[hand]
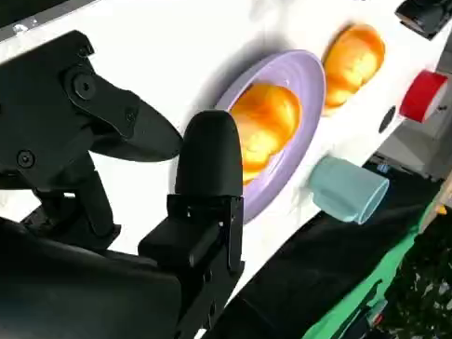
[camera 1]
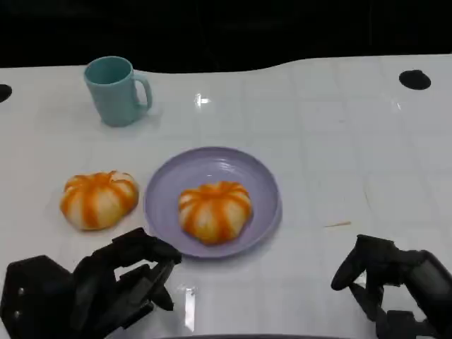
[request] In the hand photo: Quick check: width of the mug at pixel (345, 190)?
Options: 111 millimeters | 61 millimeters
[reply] 111 millimeters
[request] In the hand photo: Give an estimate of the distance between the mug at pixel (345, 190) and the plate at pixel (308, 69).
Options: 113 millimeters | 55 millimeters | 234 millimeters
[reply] 234 millimeters
